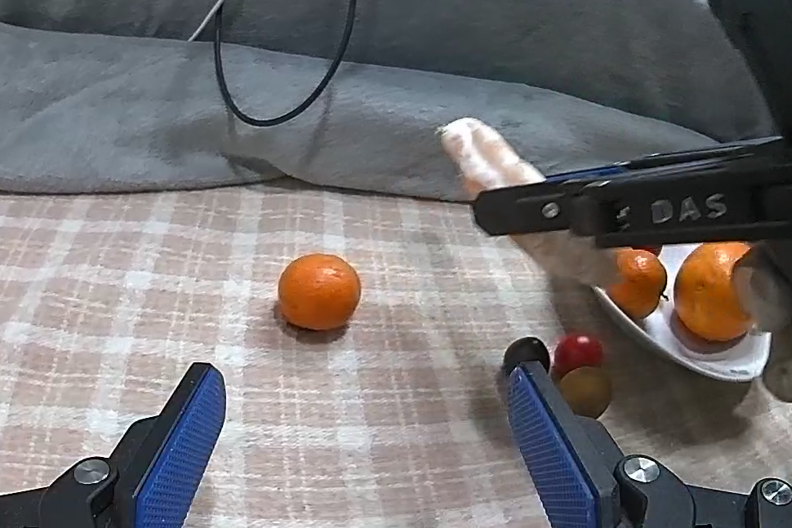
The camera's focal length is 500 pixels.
1. For a person standing opposite the camera and facing it, which side of the grey blanket roll is the loose mandarin at <320, 290> on from their point of view, right or left?
left
2. Slicing the image top to bottom at a point between the grey blanket roll and the wedge, would the grey blanket roll be in the left or right half?
left
3. Sweeping the gripper from the image's left edge toward its right edge, which object does it meet first, the loose mandarin at <320, 290> or the wedge?
the loose mandarin
4. To drag a selection box from the center of the loose mandarin at <320, 290> to the center of the wedge in top-origin pixel coordinates, would the y displacement be positive or negative?
negative
